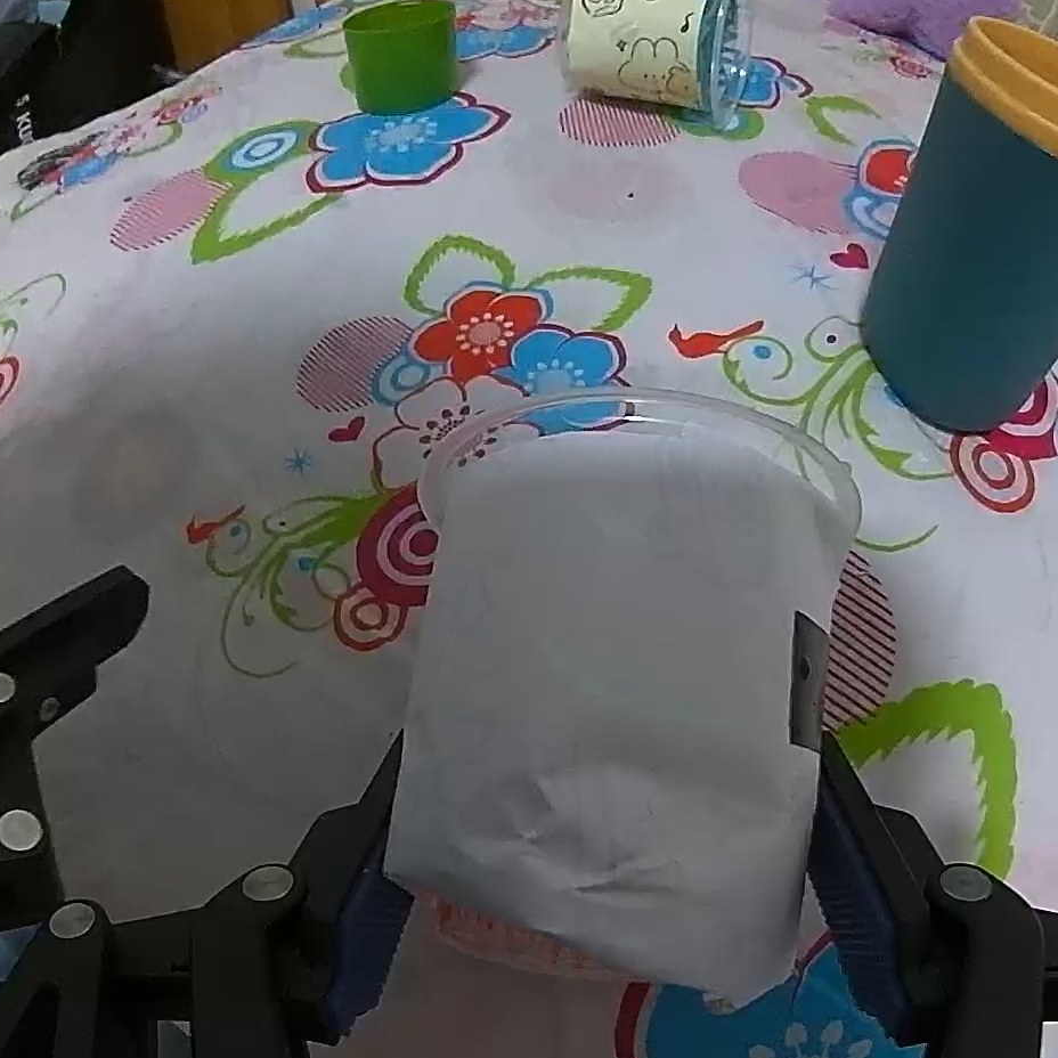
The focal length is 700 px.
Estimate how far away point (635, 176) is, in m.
0.24
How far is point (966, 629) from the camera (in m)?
0.16
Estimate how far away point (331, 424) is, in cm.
17.6
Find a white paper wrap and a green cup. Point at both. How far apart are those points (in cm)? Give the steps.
White paper wrap: pixel (621, 691), depth ≈ 8.0 cm
Green cup: pixel (399, 58), depth ≈ 23.7 cm
Gap in the image plane ≈ 25.5 cm
Depth gap = 23.7 - 8.0 = 15.7 cm
Straight-line distance = sqrt(gap in the image plane^2 + depth gap^2) = sqrt(25.5^2 + 15.7^2) = 29.9 cm
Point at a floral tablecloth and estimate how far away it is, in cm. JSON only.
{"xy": [257, 338], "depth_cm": 19.0}
